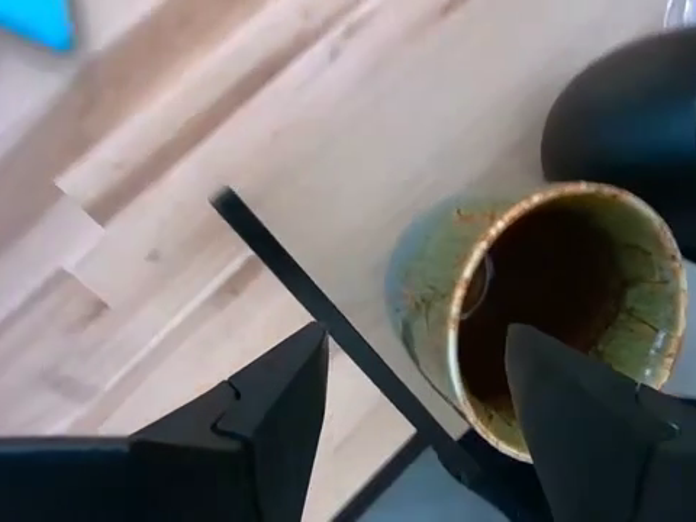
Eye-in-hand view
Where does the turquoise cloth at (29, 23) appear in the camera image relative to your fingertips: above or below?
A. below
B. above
B.
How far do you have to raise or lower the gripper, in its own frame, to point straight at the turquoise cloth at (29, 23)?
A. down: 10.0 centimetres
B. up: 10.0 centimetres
B.
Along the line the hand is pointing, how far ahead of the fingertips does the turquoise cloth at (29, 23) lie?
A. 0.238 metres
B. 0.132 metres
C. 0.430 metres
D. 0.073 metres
A.
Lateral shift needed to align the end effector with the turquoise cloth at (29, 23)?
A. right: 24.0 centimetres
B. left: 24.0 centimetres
B.
